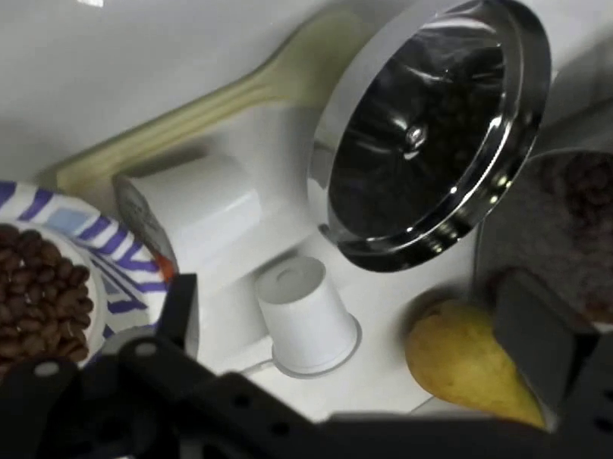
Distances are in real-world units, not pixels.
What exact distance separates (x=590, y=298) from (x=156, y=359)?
0.264 meters

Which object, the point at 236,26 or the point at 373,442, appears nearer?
the point at 373,442

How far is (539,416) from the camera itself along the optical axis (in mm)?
384

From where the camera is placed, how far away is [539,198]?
12.52 inches

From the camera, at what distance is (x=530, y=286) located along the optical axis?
0.494ft

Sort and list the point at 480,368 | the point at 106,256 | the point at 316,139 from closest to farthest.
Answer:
the point at 106,256 → the point at 316,139 → the point at 480,368

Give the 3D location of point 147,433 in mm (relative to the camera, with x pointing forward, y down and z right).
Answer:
(114, 43, -33)

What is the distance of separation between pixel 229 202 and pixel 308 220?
0.258 ft

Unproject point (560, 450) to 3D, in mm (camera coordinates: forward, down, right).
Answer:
(82, 31, 35)

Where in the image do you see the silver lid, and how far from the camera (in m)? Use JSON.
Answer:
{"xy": [426, 135], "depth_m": 0.276}

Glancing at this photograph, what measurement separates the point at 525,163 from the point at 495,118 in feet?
0.103

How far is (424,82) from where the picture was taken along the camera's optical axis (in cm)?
25.9

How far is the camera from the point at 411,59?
0.248m

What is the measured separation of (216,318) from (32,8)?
0.559 ft

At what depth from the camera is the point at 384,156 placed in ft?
0.883

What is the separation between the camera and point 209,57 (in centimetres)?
21.6

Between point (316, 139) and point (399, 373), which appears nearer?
point (316, 139)

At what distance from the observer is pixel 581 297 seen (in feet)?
1.020
